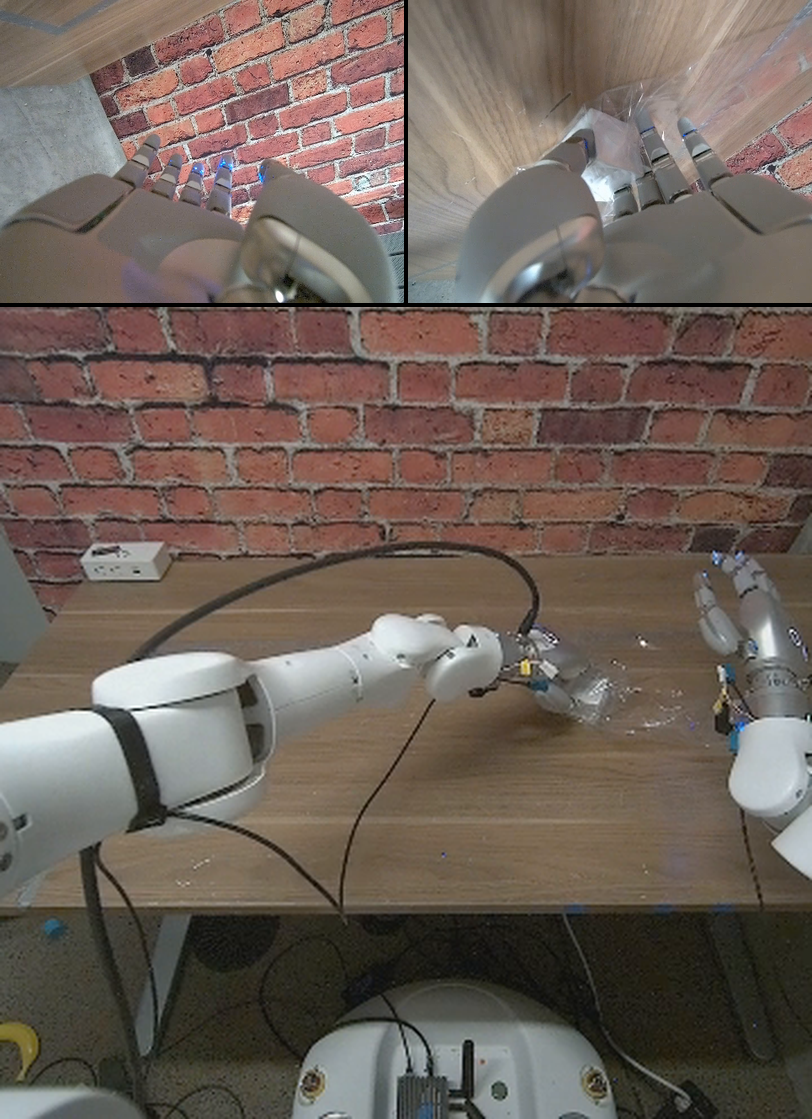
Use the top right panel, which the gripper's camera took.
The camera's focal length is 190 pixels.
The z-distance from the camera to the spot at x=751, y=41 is 9.8 centimetres.
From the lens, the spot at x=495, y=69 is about 7.4 centimetres away.
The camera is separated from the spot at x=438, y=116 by 8.2 centimetres.
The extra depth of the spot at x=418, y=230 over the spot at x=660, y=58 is 5.5 centimetres.
